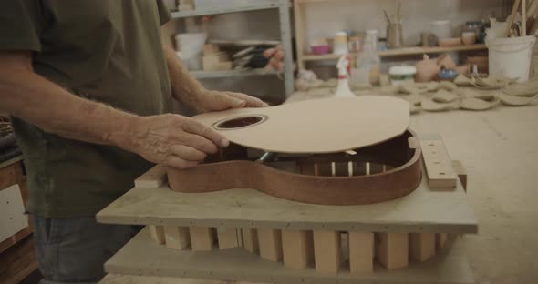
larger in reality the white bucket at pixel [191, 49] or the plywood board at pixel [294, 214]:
the plywood board
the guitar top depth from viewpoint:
4.4 feet
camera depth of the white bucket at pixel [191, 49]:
11.1 feet
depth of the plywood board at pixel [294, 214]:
3.7 feet
